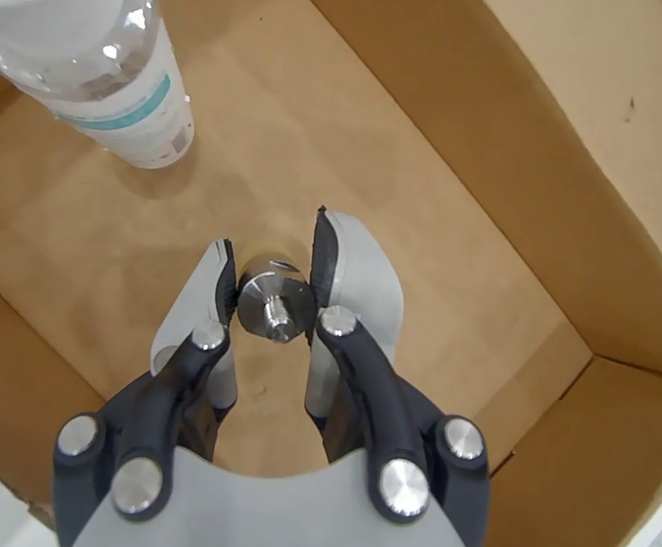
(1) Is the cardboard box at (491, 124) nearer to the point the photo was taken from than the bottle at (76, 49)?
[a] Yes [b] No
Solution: b
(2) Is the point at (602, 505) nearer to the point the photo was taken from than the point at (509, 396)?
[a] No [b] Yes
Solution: b
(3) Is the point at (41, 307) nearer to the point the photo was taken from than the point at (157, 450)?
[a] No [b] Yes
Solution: a
